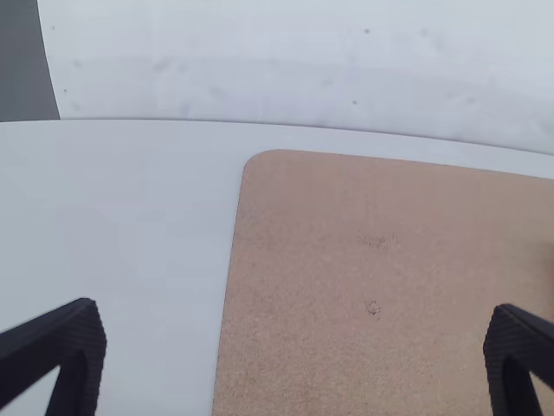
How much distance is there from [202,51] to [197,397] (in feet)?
1.299

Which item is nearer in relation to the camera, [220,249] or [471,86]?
[220,249]

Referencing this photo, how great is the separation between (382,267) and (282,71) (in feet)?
0.920

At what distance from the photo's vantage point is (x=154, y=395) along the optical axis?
32.1 cm

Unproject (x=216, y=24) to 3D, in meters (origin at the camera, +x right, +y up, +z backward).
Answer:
(-0.095, 0.223, -0.510)

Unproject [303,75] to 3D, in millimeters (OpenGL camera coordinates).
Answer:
(6, 172, -565)

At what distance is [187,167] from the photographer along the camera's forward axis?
0.483 metres

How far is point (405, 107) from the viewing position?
0.594 meters

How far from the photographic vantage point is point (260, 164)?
0.492 meters

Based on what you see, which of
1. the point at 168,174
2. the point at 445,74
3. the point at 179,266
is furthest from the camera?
the point at 445,74

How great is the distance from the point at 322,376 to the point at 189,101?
399 mm

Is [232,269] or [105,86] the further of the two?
[105,86]

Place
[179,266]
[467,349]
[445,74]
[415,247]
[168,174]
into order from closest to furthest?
[467,349] < [179,266] < [415,247] < [168,174] < [445,74]

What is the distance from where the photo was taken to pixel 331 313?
0.381 m

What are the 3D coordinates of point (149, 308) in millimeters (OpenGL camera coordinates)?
(-123, -76, -371)

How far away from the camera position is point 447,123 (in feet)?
2.004

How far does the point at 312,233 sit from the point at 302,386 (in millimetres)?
150

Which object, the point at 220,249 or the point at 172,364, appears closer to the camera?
the point at 172,364

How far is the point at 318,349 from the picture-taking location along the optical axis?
1.175 feet

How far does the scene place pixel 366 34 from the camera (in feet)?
1.705

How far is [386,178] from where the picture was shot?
0.492 m

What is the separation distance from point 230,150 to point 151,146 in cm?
9.0

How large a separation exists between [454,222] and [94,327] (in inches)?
16.47
